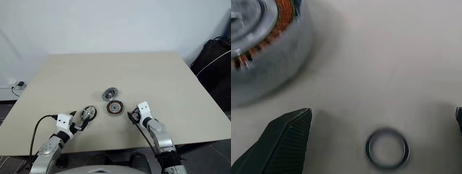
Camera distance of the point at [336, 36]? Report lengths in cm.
14

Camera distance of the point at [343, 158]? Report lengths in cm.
10

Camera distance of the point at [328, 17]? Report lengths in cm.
15

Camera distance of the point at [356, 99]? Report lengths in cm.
12

